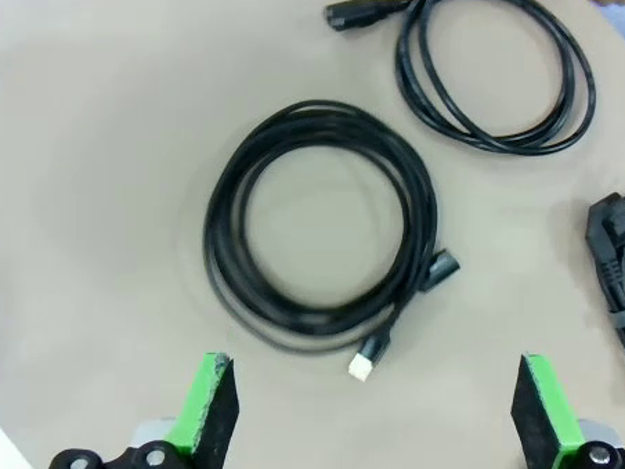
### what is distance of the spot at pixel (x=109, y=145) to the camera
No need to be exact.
34 cm

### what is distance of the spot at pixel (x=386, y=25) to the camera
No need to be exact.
35 cm

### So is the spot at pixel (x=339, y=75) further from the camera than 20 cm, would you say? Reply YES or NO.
YES

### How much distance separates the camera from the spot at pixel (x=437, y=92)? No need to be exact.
33 cm

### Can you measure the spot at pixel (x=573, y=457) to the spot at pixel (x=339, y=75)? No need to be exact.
30 cm

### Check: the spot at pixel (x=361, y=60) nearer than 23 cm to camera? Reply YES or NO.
NO

